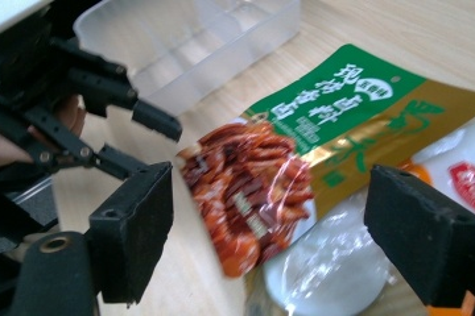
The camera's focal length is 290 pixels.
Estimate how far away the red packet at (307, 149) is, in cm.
24.9
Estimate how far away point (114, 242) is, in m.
0.064
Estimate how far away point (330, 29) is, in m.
0.344
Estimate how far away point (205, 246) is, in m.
0.244
